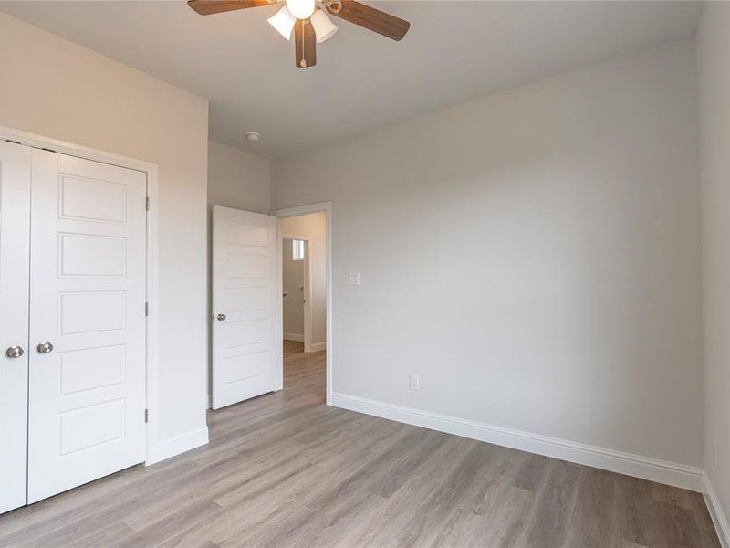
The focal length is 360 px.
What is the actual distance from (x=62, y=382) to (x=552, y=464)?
3329 millimetres

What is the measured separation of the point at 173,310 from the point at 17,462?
119cm

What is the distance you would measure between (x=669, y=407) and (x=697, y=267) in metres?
0.91

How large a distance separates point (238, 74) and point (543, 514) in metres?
3.54

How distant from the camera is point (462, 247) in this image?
3070mm

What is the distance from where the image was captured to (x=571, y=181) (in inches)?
101

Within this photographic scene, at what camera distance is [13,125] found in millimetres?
2154

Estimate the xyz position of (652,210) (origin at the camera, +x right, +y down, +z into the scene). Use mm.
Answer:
(1901, -419, 2279)

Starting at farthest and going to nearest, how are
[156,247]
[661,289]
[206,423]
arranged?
[206,423] → [156,247] → [661,289]

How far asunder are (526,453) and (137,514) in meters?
2.62

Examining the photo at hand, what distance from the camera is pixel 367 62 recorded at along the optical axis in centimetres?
252

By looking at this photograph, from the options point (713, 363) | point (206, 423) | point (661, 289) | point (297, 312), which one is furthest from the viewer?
point (297, 312)

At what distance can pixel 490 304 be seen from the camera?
2911 mm

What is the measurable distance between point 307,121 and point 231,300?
2.04 m

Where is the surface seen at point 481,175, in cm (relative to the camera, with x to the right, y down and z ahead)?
(99, -83, 298)

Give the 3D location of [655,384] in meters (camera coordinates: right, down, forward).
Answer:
(1.90, 0.72, 2.26)

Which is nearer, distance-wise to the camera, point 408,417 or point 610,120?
point 610,120

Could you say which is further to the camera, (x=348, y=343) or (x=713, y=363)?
(x=348, y=343)

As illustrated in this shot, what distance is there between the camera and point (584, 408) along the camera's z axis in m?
2.50

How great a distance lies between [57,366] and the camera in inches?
89.7

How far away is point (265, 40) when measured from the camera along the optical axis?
2.32m

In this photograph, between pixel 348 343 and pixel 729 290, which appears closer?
pixel 729 290

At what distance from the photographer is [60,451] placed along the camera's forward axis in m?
2.29
